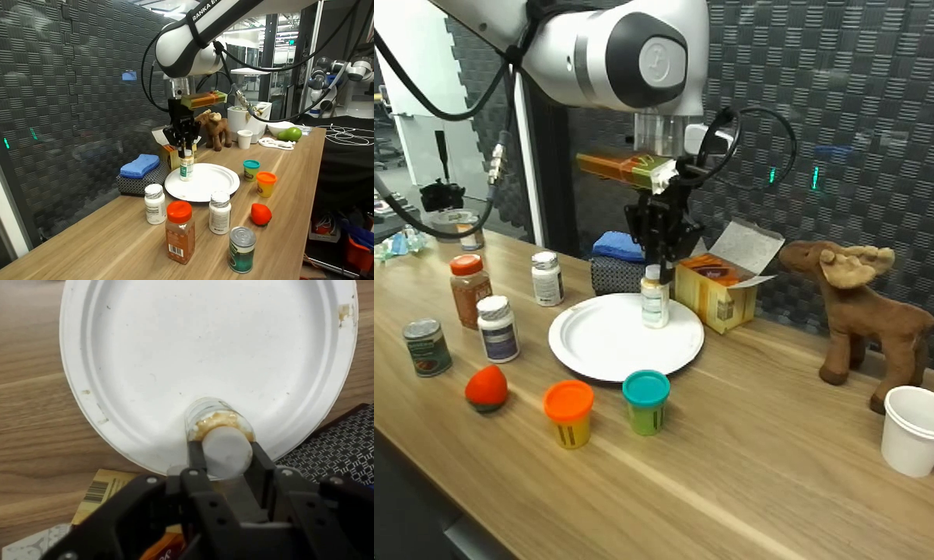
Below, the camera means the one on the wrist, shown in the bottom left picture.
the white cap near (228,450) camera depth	15 centimetres
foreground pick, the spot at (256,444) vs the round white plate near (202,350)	The spot at (256,444)
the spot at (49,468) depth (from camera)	25 centimetres
